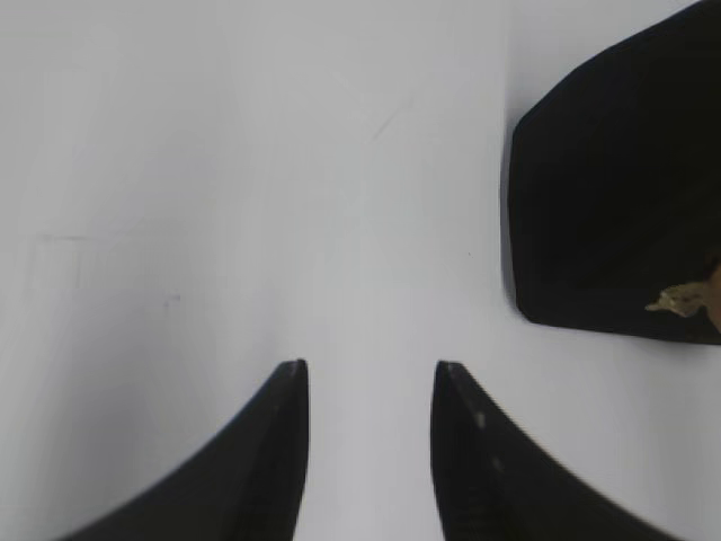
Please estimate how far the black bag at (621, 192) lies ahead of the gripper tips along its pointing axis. 15.3 centimetres from the fingertips.
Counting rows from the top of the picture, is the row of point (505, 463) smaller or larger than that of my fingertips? The row number is larger for point (505, 463).
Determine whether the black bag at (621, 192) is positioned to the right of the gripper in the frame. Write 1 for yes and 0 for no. 1
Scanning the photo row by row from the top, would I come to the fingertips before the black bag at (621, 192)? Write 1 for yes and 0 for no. 0.
